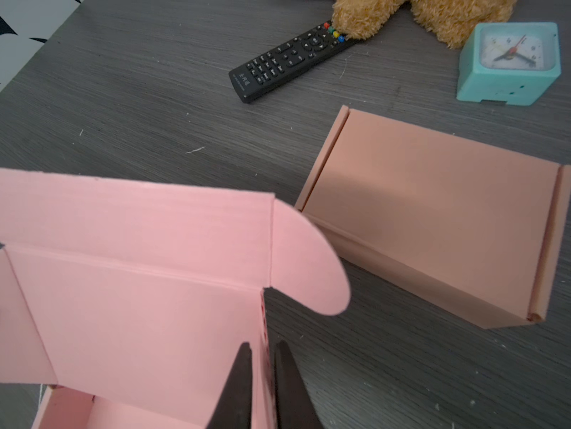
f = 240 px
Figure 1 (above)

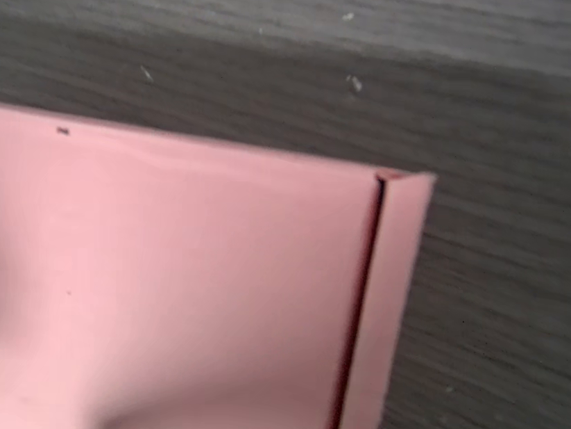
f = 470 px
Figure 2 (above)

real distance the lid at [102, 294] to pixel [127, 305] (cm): 0.7
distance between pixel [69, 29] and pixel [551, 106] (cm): 13.5
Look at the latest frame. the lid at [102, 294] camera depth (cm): 9.3
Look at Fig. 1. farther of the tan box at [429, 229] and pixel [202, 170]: pixel [202, 170]
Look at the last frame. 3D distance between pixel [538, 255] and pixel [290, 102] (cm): 6.5
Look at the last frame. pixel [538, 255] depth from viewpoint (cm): 10.8
